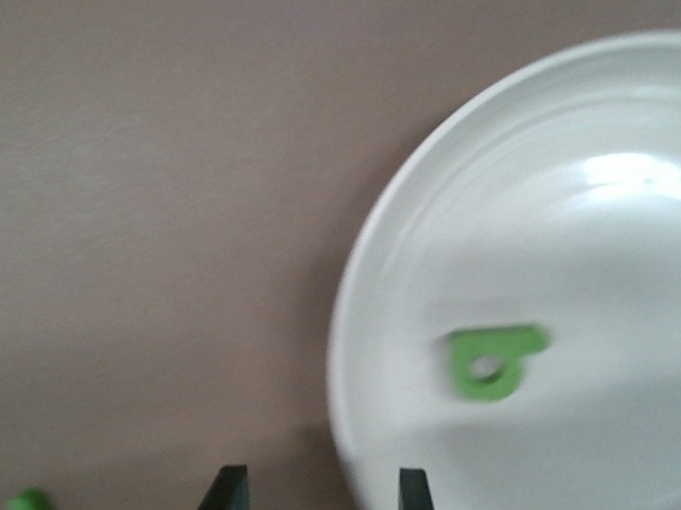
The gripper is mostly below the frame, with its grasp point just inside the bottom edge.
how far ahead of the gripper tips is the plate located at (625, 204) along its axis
3.5 cm.

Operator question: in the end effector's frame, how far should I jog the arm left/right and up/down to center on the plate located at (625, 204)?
9.8 cm to the right; 8.5 cm up.

